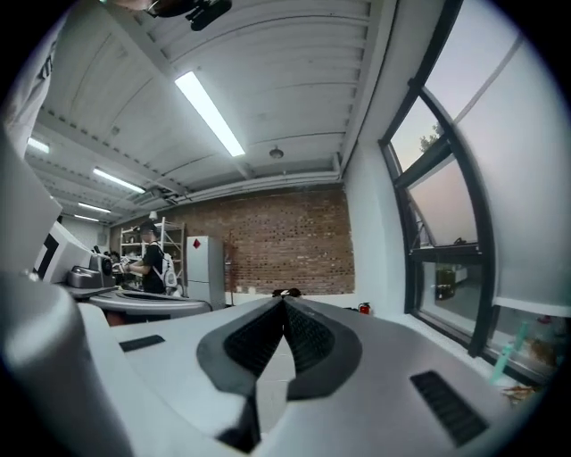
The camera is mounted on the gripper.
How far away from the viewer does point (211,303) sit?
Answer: 2.12 meters
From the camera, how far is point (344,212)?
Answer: 2.46 meters
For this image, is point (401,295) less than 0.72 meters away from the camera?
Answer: Nope
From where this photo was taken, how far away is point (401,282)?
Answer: 1.16 meters
